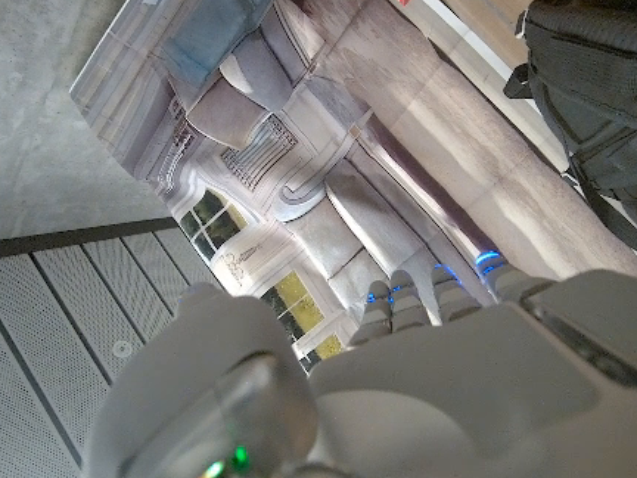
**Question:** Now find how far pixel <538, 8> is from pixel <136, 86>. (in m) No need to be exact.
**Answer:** 1.13 metres

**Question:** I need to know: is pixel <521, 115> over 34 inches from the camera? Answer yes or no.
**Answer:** no

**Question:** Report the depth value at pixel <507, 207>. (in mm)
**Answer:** 669 millimetres

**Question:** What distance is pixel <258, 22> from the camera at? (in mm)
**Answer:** 822 millimetres

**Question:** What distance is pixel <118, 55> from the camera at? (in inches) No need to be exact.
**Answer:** 40 inches

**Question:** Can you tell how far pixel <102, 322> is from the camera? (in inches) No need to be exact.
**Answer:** 56 inches

